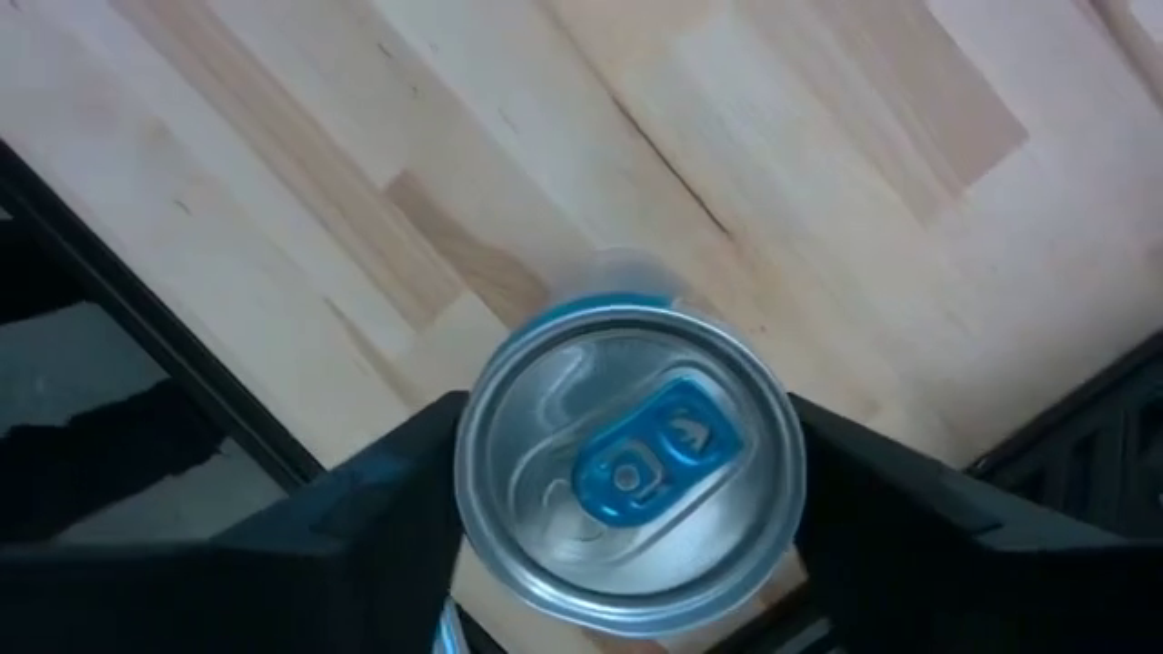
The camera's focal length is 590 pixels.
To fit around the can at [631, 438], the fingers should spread fifty-one millimetres.
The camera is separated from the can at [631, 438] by eighty-five millimetres.
